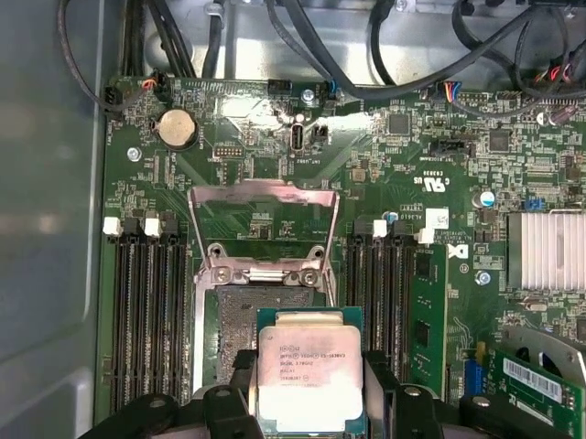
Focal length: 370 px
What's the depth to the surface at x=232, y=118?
0.20 m
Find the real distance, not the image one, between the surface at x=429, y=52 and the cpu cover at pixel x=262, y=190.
0.13 m
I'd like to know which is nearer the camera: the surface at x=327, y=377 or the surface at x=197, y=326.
the surface at x=327, y=377
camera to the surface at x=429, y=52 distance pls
0.22 m
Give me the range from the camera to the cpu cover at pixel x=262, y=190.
0.20 m
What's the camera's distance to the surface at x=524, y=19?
0.19 m
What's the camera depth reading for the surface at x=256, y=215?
0.20 m
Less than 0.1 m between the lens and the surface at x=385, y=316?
no
